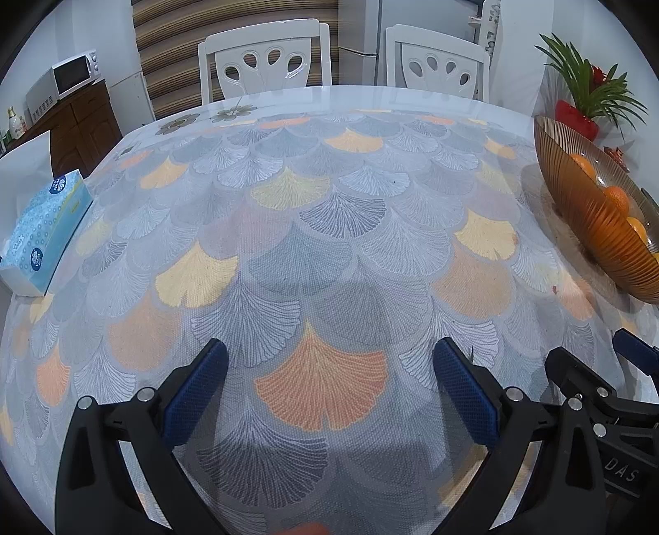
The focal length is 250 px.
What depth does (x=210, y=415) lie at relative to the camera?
9.1 centimetres

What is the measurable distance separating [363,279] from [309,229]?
0.153 ft

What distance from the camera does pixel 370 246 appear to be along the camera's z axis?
147 millimetres

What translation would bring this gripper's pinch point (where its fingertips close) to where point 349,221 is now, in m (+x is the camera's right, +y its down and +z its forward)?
(0.013, -0.066, 0.029)

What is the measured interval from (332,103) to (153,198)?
300 mm

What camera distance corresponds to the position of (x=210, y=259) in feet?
0.465

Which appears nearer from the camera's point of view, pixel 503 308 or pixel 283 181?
pixel 503 308

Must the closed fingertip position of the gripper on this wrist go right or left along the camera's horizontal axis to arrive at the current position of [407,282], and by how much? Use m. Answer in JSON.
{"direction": "right", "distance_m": 0.042}

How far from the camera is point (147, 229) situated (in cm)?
15.9

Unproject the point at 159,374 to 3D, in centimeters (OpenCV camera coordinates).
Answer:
(-8.6, 5.2, 9.9)

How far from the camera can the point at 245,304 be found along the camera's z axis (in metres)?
0.125

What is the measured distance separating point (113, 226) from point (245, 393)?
0.628ft

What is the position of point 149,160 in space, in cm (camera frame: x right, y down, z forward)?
(-20.8, -12.8, 21.8)

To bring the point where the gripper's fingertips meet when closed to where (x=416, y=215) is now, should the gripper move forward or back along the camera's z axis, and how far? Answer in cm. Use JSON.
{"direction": "forward", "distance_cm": 3.3}

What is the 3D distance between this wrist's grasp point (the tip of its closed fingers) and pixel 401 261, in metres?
0.058

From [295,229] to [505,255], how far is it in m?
0.143

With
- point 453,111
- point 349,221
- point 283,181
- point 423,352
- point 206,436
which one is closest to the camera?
point 206,436

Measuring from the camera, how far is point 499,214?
0.169 m

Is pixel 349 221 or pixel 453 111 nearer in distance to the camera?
pixel 349 221

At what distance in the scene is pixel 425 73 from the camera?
0.541 meters

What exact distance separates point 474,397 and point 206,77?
820 millimetres

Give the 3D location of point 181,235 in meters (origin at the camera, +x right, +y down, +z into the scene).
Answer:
(-0.103, -0.025, 0.154)

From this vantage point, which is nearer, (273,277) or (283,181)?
(273,277)

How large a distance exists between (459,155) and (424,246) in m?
0.146

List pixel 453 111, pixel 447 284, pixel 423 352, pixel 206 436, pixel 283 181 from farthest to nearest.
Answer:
pixel 453 111 > pixel 283 181 > pixel 447 284 > pixel 423 352 > pixel 206 436

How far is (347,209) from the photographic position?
6.51 inches

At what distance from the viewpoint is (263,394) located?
0.325 ft
